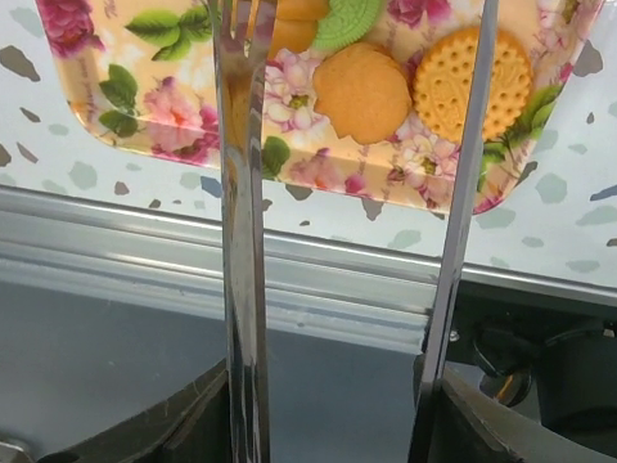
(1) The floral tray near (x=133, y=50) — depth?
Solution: ~8.9 inches
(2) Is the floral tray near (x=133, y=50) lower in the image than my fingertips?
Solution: Nope
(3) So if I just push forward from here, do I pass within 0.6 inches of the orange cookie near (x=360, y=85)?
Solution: Nope
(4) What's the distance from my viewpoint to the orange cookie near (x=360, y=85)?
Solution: ~8.1 inches
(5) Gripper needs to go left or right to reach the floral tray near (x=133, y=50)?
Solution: Left
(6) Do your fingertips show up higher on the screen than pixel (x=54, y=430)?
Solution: Yep
